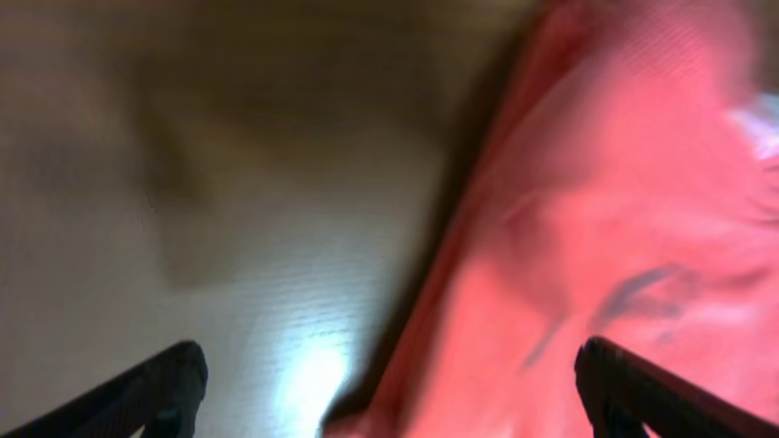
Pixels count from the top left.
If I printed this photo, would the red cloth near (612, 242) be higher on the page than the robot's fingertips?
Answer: yes
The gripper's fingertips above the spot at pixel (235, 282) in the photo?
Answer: no
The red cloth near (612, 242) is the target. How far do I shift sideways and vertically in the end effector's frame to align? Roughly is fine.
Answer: 11 cm right and 2 cm down
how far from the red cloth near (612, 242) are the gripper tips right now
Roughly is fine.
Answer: around 15 cm
